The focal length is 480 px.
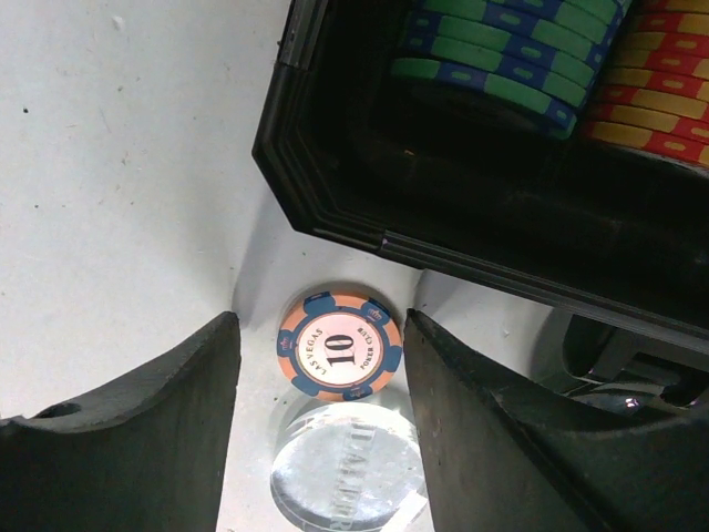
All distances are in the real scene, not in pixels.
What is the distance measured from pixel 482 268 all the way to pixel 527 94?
3.1 centimetres

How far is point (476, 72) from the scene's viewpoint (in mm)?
82

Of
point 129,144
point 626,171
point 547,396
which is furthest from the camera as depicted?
point 129,144

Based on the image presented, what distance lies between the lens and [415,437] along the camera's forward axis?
16.6cm

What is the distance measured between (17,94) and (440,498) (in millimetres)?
147

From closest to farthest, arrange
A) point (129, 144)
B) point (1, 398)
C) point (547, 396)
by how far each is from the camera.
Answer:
point (547, 396) → point (129, 144) → point (1, 398)

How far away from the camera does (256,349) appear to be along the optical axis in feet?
0.51

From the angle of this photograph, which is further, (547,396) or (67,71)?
(67,71)

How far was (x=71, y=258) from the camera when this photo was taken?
0.457 ft

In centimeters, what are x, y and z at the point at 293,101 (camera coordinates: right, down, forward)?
(-1.0, -2.7, 7.9)

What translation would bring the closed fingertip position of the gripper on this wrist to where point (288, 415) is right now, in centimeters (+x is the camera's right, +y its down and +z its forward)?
(-1.3, 3.4, 1.5)

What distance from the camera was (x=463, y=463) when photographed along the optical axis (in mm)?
89

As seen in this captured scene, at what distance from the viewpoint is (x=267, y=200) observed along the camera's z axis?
13.6cm

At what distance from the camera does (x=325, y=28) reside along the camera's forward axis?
0.07 meters

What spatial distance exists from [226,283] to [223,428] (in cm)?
4.4

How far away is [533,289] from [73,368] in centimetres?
14.6

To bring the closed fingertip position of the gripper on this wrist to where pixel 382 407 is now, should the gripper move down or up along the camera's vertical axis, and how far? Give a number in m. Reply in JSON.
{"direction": "down", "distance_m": 0.030}

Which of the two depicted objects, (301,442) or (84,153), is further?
(301,442)

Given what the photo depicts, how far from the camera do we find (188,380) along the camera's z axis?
0.09 m

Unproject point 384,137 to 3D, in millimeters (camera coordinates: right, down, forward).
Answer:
(6, -25, 94)

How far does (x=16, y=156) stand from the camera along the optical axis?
0.13 meters

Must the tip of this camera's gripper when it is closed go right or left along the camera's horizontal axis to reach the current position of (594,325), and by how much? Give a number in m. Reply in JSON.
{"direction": "right", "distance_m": 0.064}

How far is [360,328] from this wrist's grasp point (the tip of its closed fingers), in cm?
1.2

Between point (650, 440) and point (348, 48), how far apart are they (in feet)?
0.24

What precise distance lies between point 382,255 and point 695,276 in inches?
2.70

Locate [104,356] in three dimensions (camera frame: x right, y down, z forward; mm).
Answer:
(-83, 30, 153)
